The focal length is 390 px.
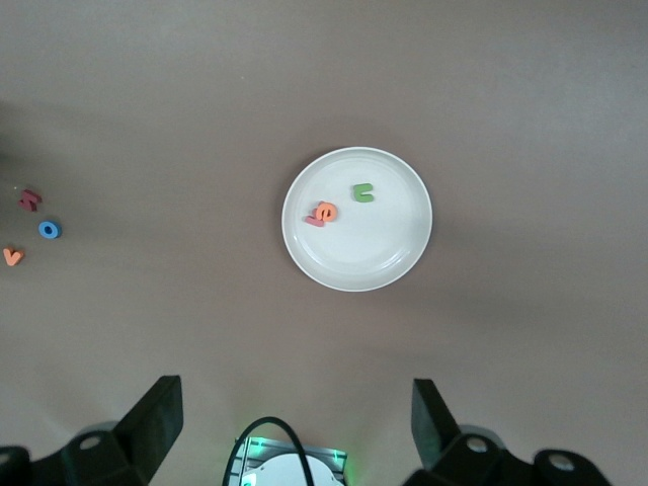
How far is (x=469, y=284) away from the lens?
57.4 centimetres

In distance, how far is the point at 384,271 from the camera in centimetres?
55.6

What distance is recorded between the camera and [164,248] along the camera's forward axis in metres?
0.55

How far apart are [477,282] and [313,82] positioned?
1.184ft

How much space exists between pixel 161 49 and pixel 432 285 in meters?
0.47

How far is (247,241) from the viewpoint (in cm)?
55.1

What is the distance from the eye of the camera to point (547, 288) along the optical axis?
0.58 metres

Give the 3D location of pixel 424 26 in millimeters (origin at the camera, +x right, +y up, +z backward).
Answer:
(116, 258, -460)

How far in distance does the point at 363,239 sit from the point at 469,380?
302mm

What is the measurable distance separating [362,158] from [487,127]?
16.5cm

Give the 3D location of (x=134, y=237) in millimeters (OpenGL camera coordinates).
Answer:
(-270, 10, -547)

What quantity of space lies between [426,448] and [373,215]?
0.42m

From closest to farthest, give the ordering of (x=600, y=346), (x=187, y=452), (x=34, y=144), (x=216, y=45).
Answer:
(x=216, y=45), (x=34, y=144), (x=600, y=346), (x=187, y=452)

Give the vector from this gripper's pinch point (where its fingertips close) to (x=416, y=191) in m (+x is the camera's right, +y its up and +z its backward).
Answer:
(0.128, 0.128, -0.347)

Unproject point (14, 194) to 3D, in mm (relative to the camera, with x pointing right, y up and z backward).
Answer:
(-422, 67, -525)

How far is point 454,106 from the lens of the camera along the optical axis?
49.1 cm

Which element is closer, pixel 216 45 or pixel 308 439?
pixel 216 45

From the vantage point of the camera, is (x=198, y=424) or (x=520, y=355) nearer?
(x=520, y=355)

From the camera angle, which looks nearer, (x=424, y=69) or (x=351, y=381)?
(x=424, y=69)

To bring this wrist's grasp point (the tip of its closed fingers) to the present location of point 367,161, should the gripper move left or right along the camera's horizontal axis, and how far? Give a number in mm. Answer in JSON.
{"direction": "right", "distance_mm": 63}

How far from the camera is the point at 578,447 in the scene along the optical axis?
0.68m

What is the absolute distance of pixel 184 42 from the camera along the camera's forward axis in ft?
1.52

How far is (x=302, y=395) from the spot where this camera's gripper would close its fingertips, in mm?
514

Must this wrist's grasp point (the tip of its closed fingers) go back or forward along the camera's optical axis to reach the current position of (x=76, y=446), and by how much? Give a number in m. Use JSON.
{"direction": "back", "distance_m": 0.061}

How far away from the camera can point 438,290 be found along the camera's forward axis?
1.892 feet

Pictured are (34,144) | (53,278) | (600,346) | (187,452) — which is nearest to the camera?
(34,144)

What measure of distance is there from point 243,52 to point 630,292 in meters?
0.64
